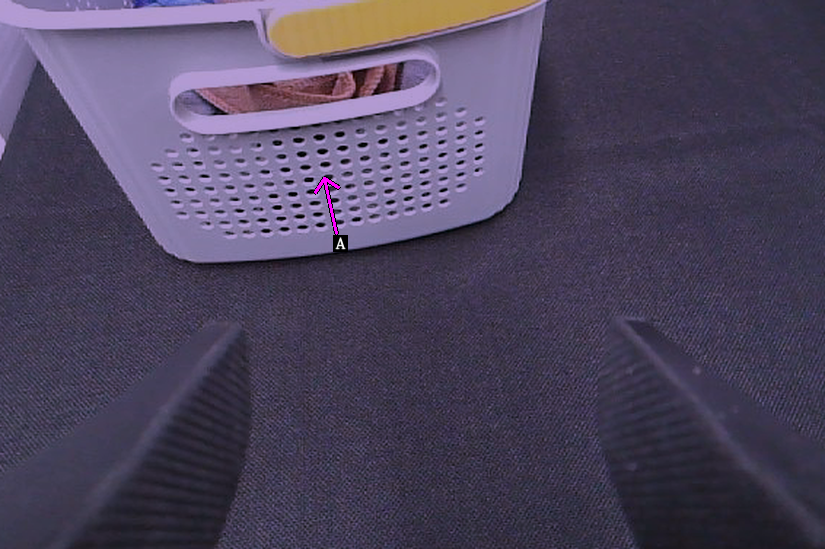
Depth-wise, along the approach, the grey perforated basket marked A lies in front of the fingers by 25 cm.
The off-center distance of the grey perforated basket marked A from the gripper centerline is 5 cm to the left.
